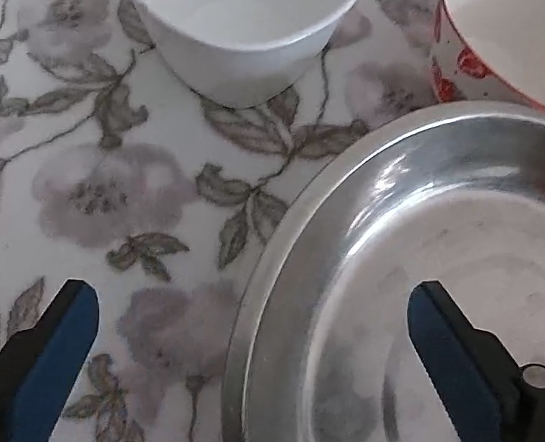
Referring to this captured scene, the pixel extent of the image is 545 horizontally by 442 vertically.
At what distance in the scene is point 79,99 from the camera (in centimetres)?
22.0

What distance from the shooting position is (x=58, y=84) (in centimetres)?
22.2

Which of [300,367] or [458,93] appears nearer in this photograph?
[300,367]

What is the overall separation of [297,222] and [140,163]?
0.101 meters

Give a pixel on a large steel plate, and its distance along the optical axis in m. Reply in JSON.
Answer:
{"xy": [517, 260], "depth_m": 0.181}

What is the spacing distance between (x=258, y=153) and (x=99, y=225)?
8.5 centimetres

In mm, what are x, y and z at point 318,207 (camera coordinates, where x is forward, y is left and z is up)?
(150, -16, 5)

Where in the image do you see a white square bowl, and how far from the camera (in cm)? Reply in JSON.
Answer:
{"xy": [244, 3], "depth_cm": 25.1}

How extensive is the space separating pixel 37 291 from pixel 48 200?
46 mm

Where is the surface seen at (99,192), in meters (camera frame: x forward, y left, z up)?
(0.204, 0.084, 0.013)

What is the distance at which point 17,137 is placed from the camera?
8.21 inches

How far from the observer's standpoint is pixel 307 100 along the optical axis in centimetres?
23.4

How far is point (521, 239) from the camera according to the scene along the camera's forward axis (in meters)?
0.184

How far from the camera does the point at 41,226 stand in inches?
7.67

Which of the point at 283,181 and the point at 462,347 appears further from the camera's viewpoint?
the point at 283,181

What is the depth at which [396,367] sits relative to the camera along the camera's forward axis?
164mm

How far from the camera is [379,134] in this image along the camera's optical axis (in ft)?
0.532

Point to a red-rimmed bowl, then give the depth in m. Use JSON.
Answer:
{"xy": [520, 39], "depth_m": 0.245}

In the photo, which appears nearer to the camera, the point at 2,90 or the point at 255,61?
the point at 255,61
